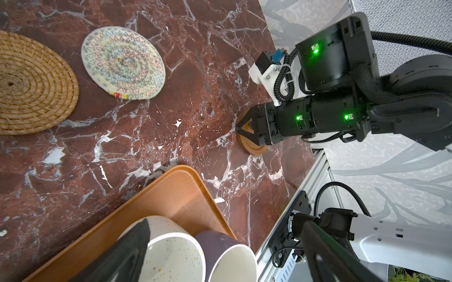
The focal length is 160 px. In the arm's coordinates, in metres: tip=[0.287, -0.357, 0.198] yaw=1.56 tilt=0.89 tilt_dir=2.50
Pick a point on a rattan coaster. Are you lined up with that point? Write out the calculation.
Rattan coaster: pixel (38, 80)
Where the gripper would land if lowered vertically: (151, 199)
Error right in the image ≈ -0.134 m
Error up in the image ≈ 0.132 m
Image right, in the arm's axes = (cos(yaw), sin(yaw)) = (cos(1.56), sin(1.56)) = (0.011, 1.000)
Image up, in the arm's axes = (-sin(yaw), cos(yaw)) = (-1.000, 0.011)
Move = error right × image right + error up × image up = -0.134 × (0.011, 1.000) + 0.132 × (-1.000, 0.011) = (-0.133, -0.133) m
Target = tip + move = (0.287, -0.357) + (-0.133, -0.133) = (0.154, -0.490) m
Length of the move = √((-0.133)² + (-0.133)²) = 0.188 m
Lined up (within 0.02 m)? 0.188 ≥ 0.02, so no
